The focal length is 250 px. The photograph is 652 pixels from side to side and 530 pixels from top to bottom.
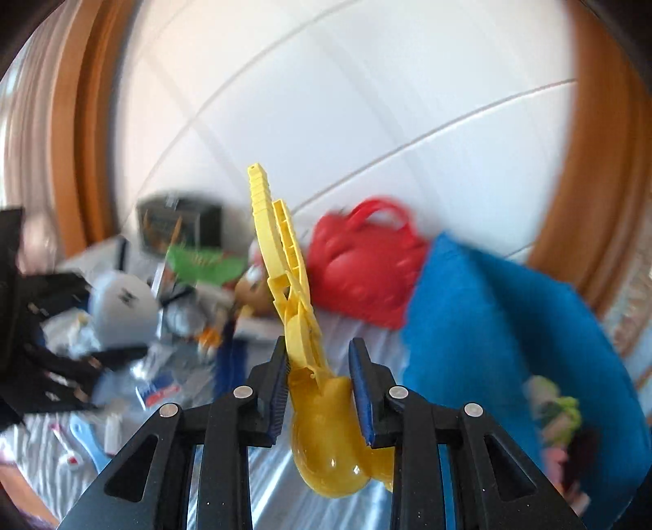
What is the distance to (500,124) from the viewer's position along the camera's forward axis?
1.266 feet

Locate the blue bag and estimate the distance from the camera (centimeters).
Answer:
(509, 347), 18.3 centimeters

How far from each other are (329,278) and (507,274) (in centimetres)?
39.5

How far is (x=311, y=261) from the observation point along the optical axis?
55.6 cm

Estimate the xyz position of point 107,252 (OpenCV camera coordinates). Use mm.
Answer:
(-769, -81, 651)

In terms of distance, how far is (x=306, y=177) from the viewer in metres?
0.59

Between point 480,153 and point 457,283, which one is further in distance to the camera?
point 480,153

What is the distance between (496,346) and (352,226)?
0.38m

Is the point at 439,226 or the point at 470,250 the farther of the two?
the point at 439,226

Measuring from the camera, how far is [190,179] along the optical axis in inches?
25.07

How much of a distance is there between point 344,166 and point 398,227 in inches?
7.75

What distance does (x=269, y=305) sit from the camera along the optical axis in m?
0.53

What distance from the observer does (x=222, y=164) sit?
60.4cm

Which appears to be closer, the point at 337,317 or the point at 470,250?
the point at 470,250

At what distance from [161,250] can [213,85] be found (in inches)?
19.77

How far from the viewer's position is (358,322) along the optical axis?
62.9 cm

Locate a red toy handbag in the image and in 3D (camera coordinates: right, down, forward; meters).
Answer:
[367,269], at (0.093, -0.013, 0.515)

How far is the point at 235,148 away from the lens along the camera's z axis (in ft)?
1.89

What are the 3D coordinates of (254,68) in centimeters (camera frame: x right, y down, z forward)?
(-17.2, -52.4, 45.6)

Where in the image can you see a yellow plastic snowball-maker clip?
[300, 326]
